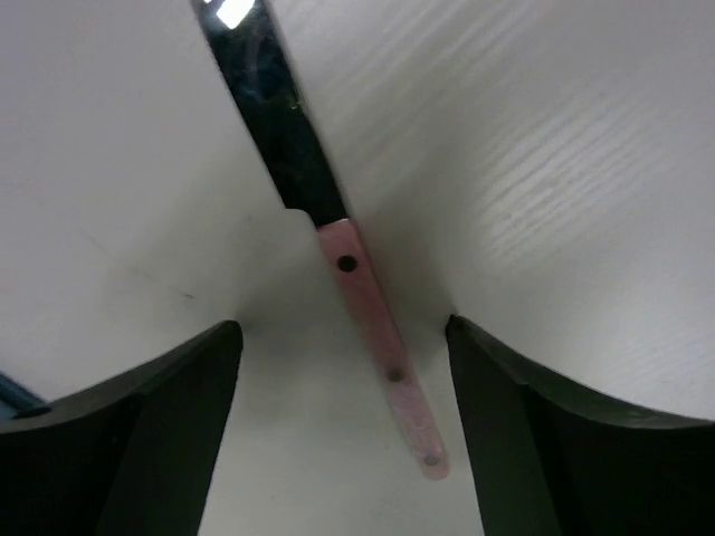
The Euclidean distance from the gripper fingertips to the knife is 9.3 cm.
